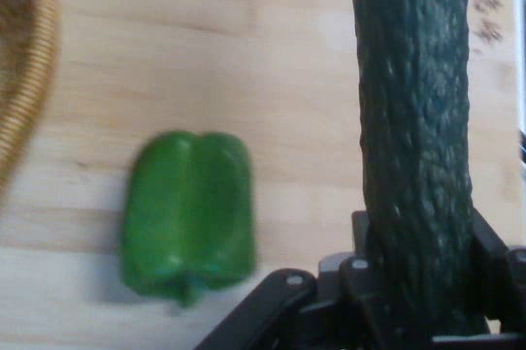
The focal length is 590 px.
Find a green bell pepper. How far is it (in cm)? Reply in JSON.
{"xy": [190, 210], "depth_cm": 27.5}
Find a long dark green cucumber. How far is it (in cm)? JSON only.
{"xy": [414, 108], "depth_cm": 14.8}
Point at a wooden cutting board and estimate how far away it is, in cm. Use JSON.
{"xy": [290, 41], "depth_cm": 37.5}
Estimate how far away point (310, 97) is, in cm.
36.5
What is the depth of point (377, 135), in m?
0.154
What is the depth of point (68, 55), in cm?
34.8
